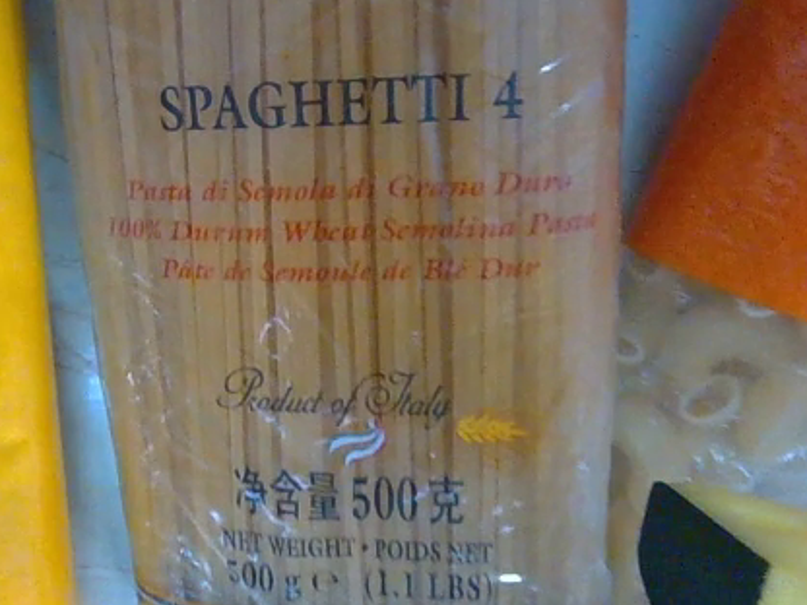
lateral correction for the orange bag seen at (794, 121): Right.
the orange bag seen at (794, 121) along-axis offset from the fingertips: 32 millimetres.
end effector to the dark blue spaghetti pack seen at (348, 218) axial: 22 millimetres.
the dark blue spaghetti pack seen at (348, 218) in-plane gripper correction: Right: 5 millimetres / up: 31 millimetres.
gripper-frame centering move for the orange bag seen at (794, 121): Right: 66 millimetres / up: 41 millimetres.
